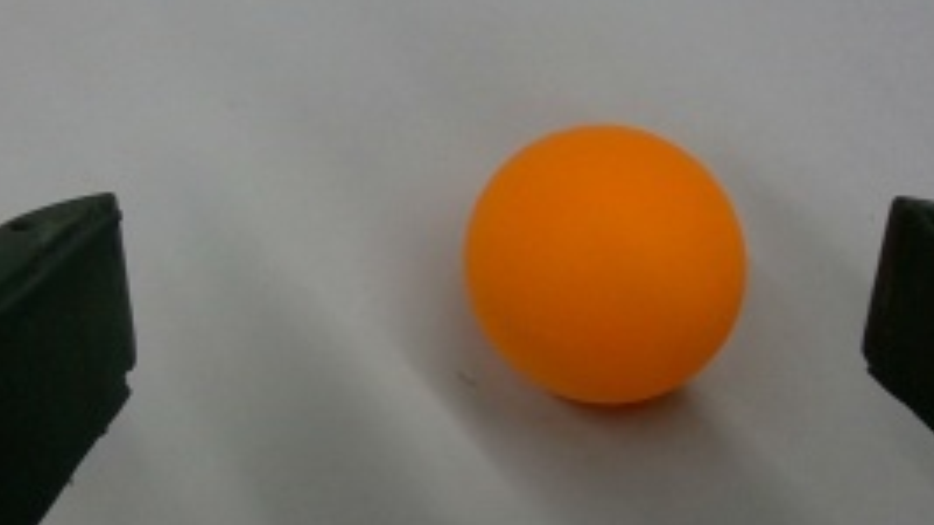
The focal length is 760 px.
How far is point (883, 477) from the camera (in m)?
0.115
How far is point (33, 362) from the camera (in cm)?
6.7
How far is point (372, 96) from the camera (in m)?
0.144
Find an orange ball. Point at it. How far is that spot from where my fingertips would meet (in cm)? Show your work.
Where the fingertips would meet: at (492, 232), depth ≈ 11.2 cm
Orange ball: at (603, 264), depth ≈ 9.5 cm
Ahead = object depth - fingertip depth = 9.5 - 11.2 = -1.7 cm
Right of the fingertips ≈ 1.3 cm
Down from the fingertips ≈ 0.3 cm
Straight-line distance = √(ahead² + right² + down²) = √((-1.7)² + 1.3² + 0.3²) = 2.2 cm
